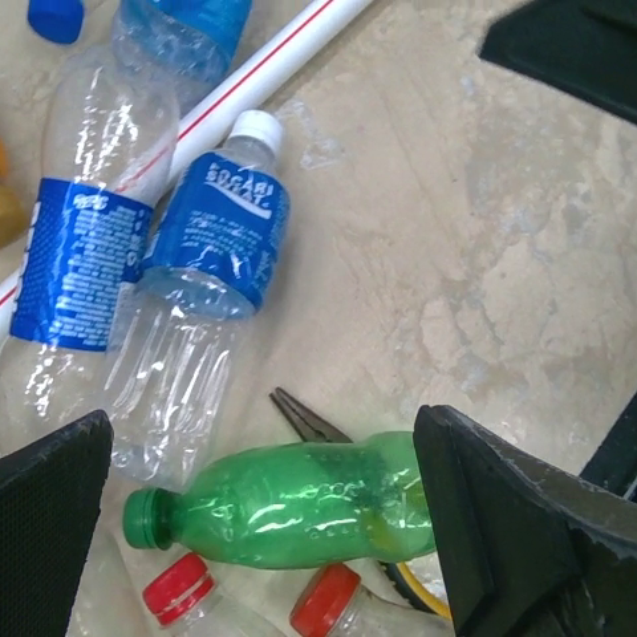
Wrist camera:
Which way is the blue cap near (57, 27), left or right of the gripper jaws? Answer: Left
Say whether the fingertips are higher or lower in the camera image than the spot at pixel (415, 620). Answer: Higher
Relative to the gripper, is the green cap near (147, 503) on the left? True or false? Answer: True
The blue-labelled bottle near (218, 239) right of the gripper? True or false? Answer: False
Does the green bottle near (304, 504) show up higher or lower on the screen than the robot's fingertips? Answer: Lower
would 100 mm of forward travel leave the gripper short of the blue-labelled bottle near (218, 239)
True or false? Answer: True
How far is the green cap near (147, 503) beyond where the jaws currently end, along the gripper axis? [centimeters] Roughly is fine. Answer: Approximately 4 cm
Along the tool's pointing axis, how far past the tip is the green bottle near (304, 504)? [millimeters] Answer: Approximately 33 mm
